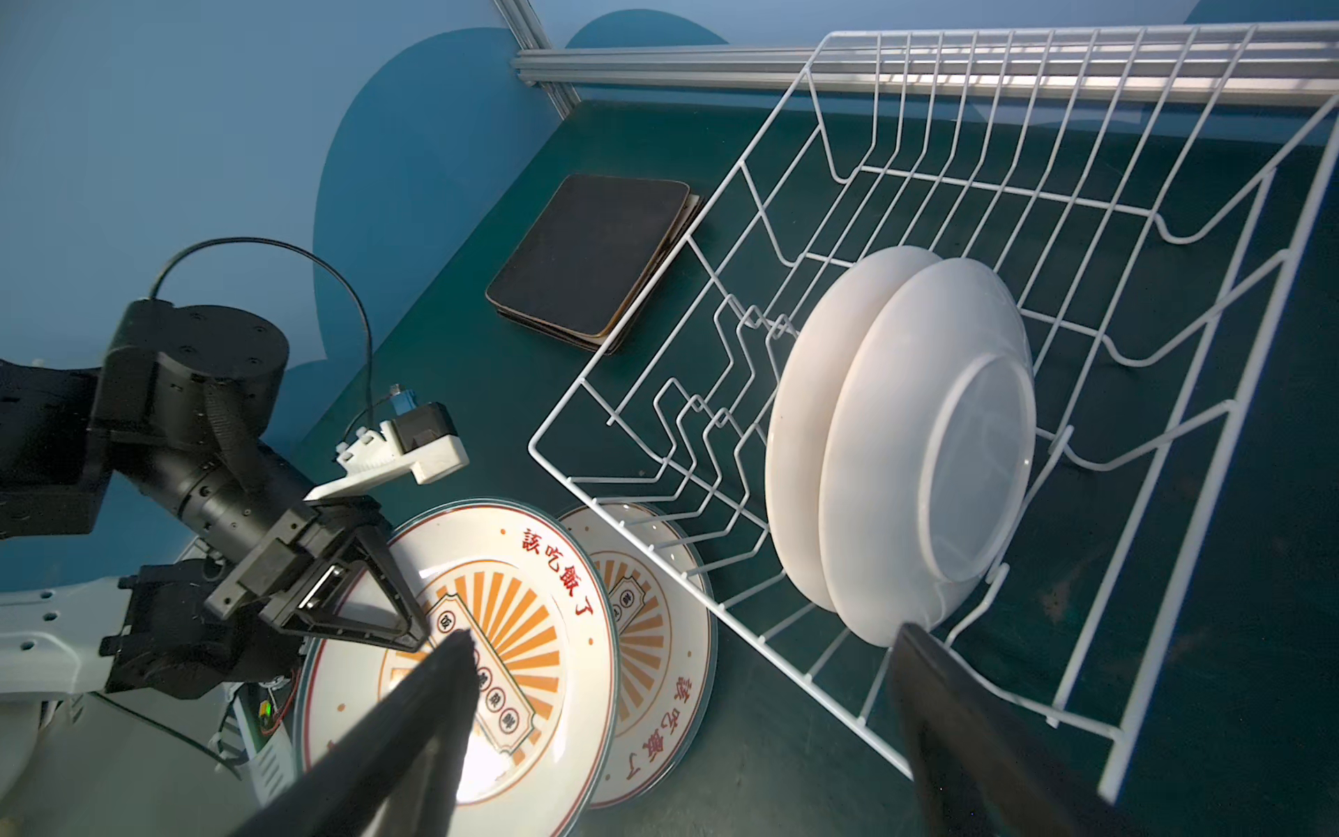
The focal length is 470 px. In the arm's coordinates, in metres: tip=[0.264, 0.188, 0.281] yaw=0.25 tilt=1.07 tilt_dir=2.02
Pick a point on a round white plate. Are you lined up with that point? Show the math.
Round white plate: at (499, 637)
Where the gripper would land if lowered vertically: (813, 683)
Gap right in the picture ≈ -0.184 m
Gap up in the picture ≈ 0.026 m
Picture right, in the arm's axes = (cos(yaw), sin(yaw)) = (cos(0.25), sin(0.25)) = (0.969, 0.247)
Picture up, in the arm's axes = (-sin(yaw), cos(yaw)) = (-0.247, 0.969)
Move = gap right × picture right + gap up × picture up = -0.184 × (0.969, 0.247) + 0.026 × (-0.247, 0.969) = (-0.185, -0.020) m
Goal = tip + move = (0.264, 0.188) + (-0.185, -0.020) = (0.079, 0.168) m
Length of the move = √((-0.185)² + (-0.020)²) = 0.186 m
Lined up (within 0.02 m)? 0.186 ≥ 0.02, so no
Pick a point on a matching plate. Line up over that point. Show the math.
Matching plate: at (653, 653)
Where the gripper would land if lowered vertically: (813, 683)
Gap right in the picture ≈ -0.112 m
Gap up in the picture ≈ 0.020 m
Picture right, in the arm's axes = (cos(yaw), sin(yaw)) = (cos(0.25), sin(0.25)) = (0.969, 0.247)
Picture up, in the arm's axes = (-sin(yaw), cos(yaw)) = (-0.247, 0.969)
Move = gap right × picture right + gap up × picture up = -0.112 × (0.969, 0.247) + 0.020 × (-0.247, 0.969) = (-0.113, -0.008) m
Goal = tip + move = (0.264, 0.188) + (-0.113, -0.008) = (0.151, 0.180) m
Length of the move = √((-0.113)² + (-0.008)²) = 0.113 m
Lined up to begin with (within 0.02 m)? 0.113 ≥ 0.02, so no
